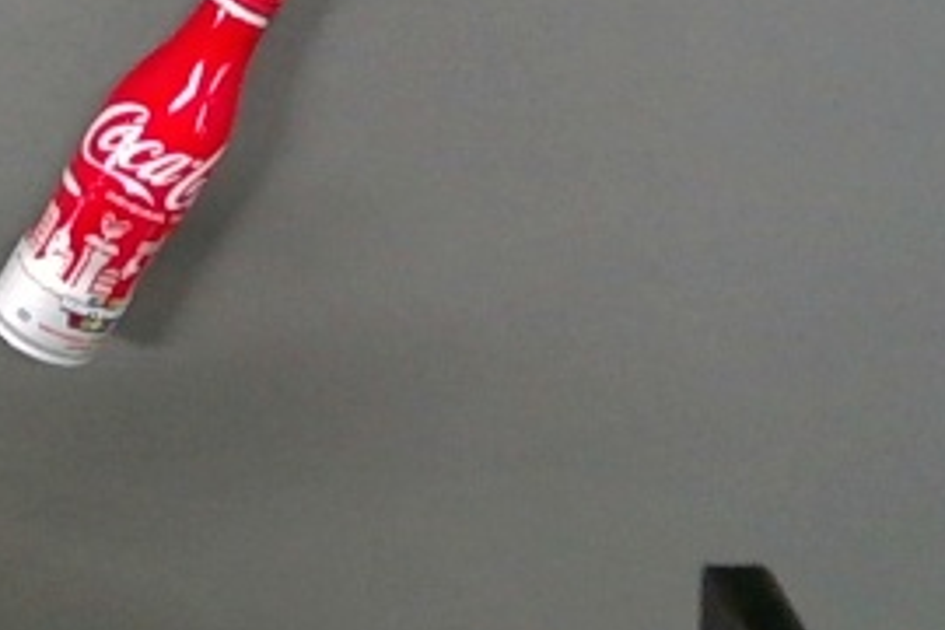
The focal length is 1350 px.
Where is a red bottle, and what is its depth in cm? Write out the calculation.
Pixel: (159, 134)
Endpoints: (91, 124), (201, 191)
Size in the image = sqrt((201 - 91)**2 + (191 - 124)**2) = 129 px
Physical size ~ 5.2 cm
Distance = focal length * physical size / size in the image = 1350 * 5.2 / 129 = 54.4 cm
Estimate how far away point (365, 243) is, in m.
0.599
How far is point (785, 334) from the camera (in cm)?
60.0
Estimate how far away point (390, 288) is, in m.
0.603
